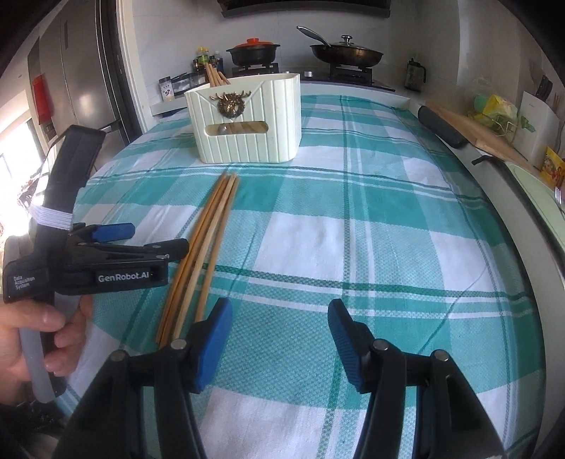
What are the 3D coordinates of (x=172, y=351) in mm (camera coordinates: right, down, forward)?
(-41, 42, 70)

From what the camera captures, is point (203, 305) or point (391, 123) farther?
point (391, 123)

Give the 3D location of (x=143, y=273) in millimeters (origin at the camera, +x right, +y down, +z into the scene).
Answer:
(-86, 18, 118)

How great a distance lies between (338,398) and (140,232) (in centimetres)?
26.5

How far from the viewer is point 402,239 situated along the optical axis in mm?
194

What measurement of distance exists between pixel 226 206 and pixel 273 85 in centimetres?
16.1

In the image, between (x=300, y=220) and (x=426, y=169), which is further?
(x=426, y=169)

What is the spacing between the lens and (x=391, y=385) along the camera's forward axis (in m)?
0.05

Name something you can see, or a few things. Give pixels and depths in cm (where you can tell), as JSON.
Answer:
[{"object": "black pot", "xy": [253, 53]}, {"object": "lidded pan", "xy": [346, 53]}, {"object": "holder", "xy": [247, 119], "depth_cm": 25.5}, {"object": "fridge", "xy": [77, 77]}, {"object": "cutting board", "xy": [469, 130]}, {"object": "chopsticks", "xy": [203, 243], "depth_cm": 20.2}]

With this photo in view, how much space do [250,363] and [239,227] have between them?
0.440 feet

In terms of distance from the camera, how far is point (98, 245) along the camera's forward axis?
11.3 centimetres

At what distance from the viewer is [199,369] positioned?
0.07 meters

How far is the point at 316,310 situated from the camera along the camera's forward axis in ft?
0.51

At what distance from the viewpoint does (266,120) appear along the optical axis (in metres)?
0.25

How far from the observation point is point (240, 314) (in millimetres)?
157

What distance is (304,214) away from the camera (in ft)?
0.74

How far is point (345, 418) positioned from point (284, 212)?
0.647ft

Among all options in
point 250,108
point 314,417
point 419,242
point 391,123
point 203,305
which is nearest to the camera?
point 314,417
